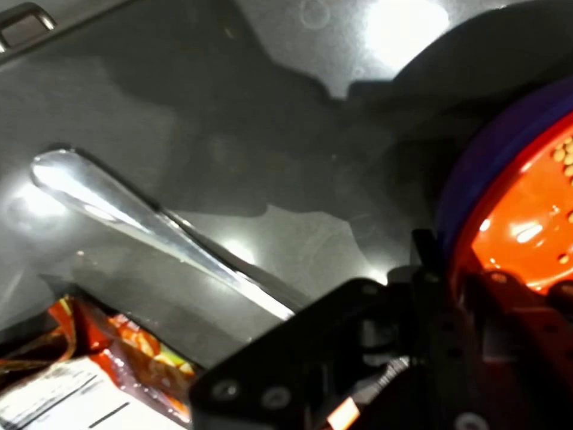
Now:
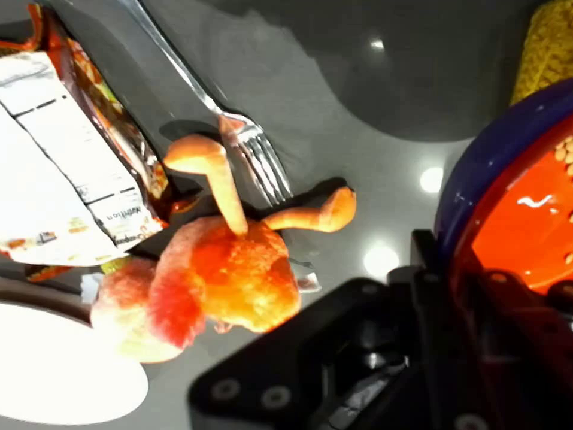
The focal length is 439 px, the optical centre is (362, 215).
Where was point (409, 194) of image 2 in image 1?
hidden
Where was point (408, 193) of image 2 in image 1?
hidden
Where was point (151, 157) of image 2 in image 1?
hidden
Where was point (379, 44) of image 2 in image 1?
hidden
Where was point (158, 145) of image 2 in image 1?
hidden
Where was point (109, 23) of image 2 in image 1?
[158, 277]
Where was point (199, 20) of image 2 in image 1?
[275, 237]
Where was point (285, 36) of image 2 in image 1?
[386, 220]
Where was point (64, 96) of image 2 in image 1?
[127, 402]
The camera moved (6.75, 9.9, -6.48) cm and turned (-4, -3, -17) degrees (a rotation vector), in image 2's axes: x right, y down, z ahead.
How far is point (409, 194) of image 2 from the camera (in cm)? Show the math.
Match in image 1: hidden, so can't triangulate
Depth ≈ 33.8 cm
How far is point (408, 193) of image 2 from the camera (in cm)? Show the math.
Match in image 1: hidden, so can't triangulate
Depth ≈ 33.7 cm
